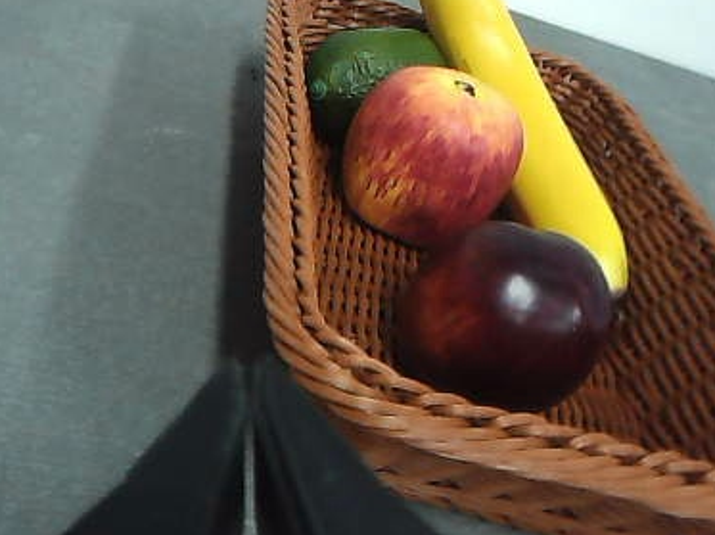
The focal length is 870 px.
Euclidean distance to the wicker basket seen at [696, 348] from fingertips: 26.3 cm
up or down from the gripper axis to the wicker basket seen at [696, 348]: down
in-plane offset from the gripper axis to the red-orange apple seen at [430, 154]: right by 6.8 cm / down by 3.8 cm
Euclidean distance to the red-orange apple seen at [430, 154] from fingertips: 22.3 cm
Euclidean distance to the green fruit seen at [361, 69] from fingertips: 28.3 cm
